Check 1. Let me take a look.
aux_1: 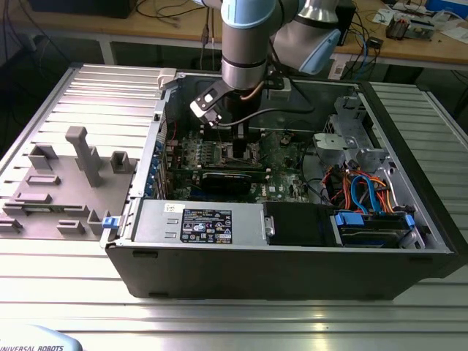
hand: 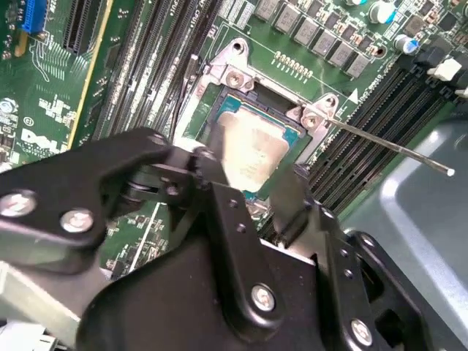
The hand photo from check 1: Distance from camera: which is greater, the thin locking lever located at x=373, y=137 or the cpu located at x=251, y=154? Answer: The cpu
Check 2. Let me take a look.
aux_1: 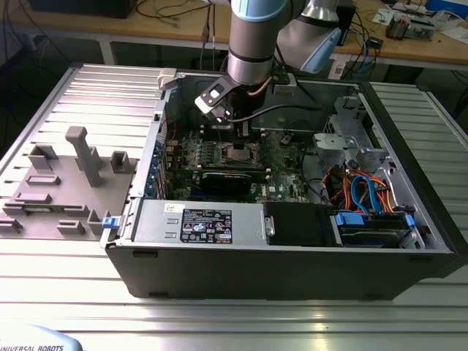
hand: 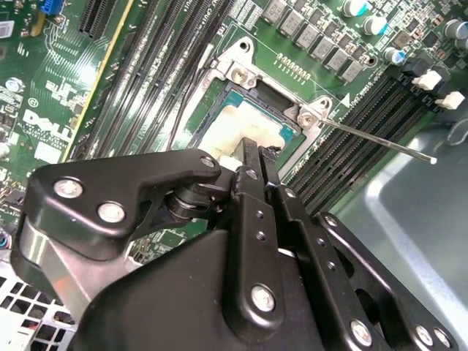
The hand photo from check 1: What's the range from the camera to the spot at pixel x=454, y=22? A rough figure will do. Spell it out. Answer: Thirteen centimetres
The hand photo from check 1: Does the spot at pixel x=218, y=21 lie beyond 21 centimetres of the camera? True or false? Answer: False
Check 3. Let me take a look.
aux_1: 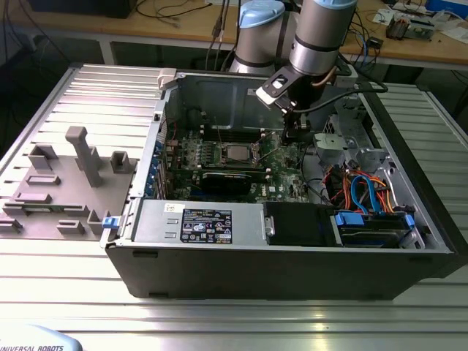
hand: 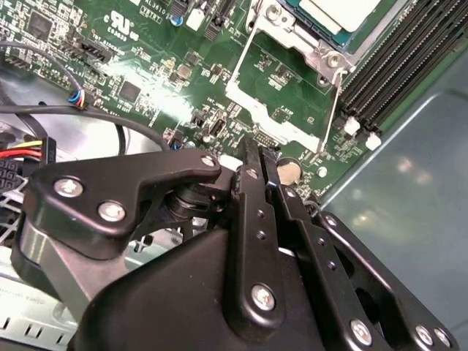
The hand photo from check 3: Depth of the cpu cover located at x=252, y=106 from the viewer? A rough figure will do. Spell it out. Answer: Nineteen centimetres
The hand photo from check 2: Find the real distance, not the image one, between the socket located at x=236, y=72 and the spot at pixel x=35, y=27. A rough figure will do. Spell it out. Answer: Ten centimetres
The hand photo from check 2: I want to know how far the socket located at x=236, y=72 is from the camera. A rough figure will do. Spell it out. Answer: Fifteen centimetres
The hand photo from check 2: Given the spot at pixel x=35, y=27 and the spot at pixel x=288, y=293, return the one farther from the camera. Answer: The spot at pixel x=35, y=27
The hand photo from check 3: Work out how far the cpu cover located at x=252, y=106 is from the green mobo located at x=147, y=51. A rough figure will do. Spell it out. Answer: Seven centimetres
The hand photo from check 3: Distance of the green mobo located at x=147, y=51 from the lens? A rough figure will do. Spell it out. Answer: Seventeen centimetres
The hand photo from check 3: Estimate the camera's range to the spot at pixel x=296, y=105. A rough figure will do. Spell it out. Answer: Nineteen centimetres
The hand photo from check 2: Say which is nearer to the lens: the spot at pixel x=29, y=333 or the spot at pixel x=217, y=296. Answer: The spot at pixel x=217, y=296
